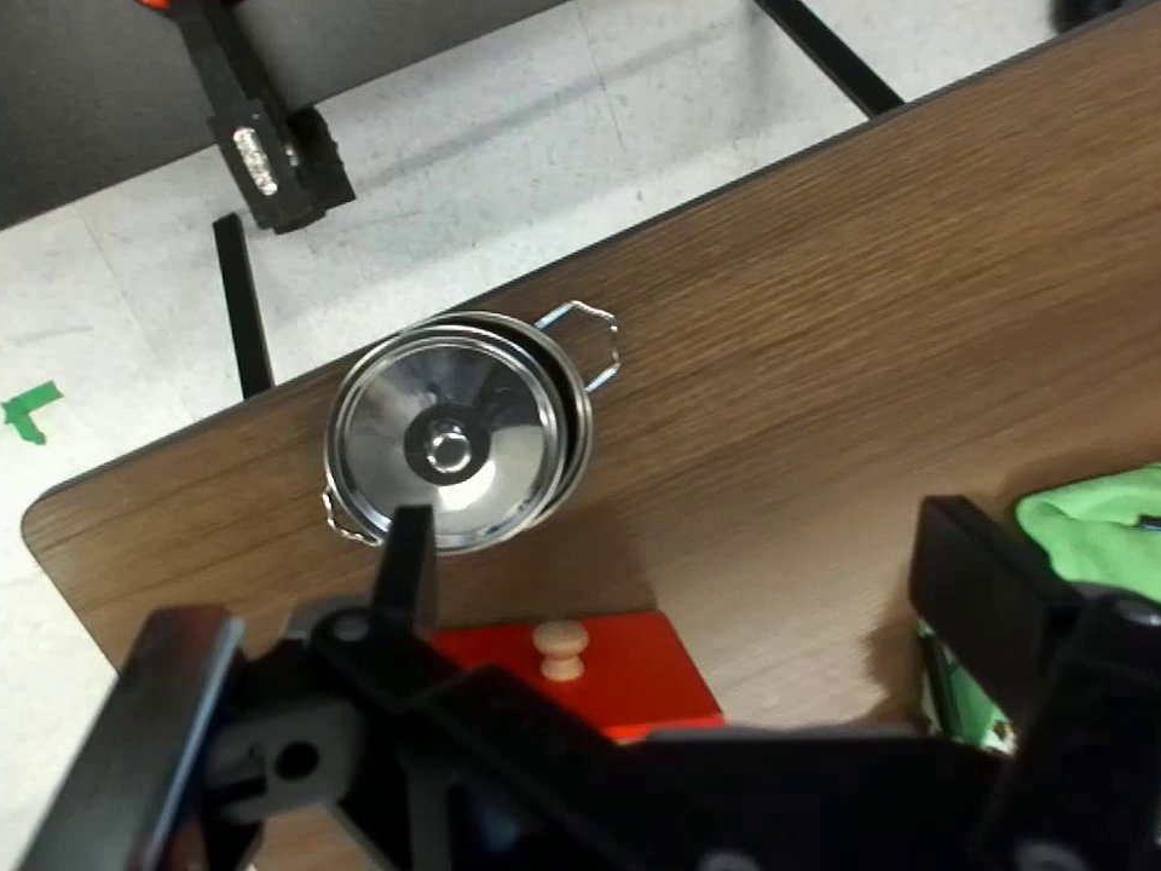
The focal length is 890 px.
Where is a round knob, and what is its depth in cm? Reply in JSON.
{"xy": [559, 639], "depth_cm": 36.1}
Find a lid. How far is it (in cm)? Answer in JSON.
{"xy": [446, 427], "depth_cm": 34.6}
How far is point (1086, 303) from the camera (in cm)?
39.5
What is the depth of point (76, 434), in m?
1.061
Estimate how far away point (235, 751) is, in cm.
10.5
